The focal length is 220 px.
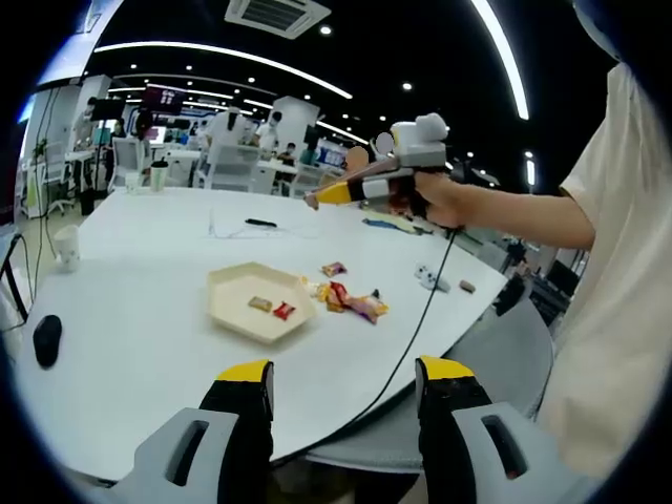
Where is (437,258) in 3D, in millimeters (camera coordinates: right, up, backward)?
(537, -9, -1154)

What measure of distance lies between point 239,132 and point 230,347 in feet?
8.15

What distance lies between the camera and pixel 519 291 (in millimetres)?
2431

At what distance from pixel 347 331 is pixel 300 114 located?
19.989ft

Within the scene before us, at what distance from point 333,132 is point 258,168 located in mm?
3400

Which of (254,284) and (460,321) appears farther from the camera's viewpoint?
(460,321)

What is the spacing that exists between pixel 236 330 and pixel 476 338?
1.622 feet

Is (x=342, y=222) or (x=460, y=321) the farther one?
(x=342, y=222)

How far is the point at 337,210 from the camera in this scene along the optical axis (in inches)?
55.02

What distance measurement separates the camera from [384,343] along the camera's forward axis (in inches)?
16.27

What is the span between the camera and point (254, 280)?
0.45 m

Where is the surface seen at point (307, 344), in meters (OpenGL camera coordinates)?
(-0.055, -0.146, -0.350)

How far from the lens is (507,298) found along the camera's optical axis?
2623mm

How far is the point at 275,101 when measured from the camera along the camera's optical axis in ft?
15.64

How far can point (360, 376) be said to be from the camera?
12.66 inches

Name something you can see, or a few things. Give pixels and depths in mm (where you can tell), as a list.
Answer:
- black mouse (46,340)
- cream hexagonal tray (244,286): 423 mm
- paper cup (64,244)

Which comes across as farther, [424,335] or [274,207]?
[274,207]

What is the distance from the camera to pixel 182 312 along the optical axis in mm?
301
